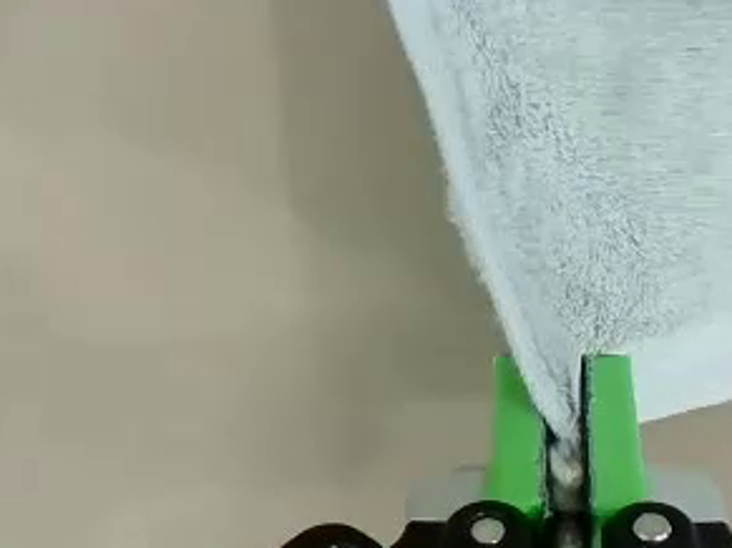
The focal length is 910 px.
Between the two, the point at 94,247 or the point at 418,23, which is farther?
the point at 94,247

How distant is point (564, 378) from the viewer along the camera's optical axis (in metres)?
0.141

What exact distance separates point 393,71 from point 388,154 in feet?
0.055

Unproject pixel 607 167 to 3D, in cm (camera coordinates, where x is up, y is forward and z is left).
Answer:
(2.1, 17.3, -4.7)

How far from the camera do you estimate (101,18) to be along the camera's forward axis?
0.561ft

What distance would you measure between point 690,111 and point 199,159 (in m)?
0.098

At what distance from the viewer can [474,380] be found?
7.88 inches

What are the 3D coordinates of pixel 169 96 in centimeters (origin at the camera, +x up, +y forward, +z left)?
(3.4, 17.7, 4.0)

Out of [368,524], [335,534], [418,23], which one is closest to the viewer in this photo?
[335,534]

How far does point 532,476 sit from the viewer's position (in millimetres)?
119

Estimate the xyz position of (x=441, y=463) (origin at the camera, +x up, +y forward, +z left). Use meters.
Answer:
(-0.045, 0.212, -0.017)

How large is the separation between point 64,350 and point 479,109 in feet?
0.368

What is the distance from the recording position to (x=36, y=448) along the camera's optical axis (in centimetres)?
22.3

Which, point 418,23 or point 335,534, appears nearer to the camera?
point 335,534

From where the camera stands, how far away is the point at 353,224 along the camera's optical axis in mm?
185

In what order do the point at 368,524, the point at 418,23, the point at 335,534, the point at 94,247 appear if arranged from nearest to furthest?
the point at 335,534 < the point at 418,23 < the point at 94,247 < the point at 368,524

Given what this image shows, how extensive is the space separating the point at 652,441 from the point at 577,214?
0.063m

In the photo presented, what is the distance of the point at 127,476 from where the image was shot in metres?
0.224

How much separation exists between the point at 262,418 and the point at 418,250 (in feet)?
0.188

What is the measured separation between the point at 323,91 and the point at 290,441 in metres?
0.084

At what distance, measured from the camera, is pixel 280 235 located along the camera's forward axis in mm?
188

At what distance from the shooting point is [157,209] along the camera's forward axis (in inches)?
7.42

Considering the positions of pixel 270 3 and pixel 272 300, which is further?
pixel 272 300
